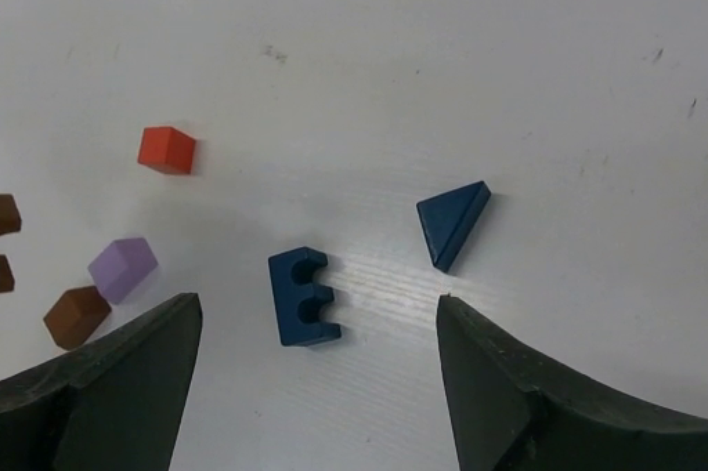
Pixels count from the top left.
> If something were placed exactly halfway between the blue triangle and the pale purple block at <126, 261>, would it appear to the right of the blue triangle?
no
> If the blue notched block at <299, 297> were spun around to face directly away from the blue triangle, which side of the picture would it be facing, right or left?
left
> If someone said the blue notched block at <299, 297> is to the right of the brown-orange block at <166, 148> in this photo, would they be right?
yes
